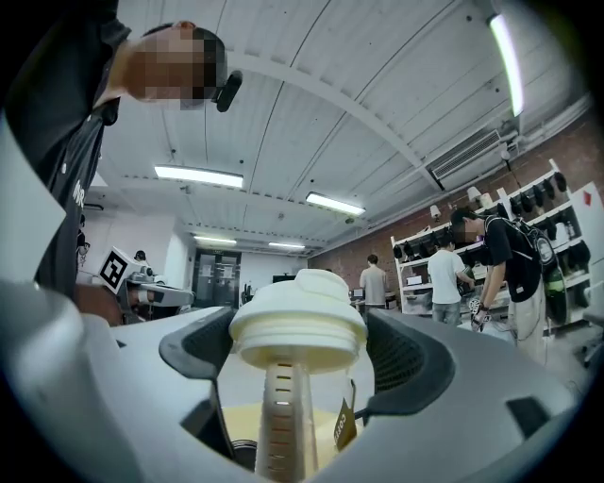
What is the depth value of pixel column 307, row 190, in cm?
258.8 centimeters.
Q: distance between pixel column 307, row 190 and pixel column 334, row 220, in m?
1.261 meters.
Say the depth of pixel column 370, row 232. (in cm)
363.6 centimeters.
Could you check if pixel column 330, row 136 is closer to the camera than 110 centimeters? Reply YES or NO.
NO.
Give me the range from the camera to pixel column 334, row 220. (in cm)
351.6 centimeters.
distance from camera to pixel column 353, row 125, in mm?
1391 millimeters.
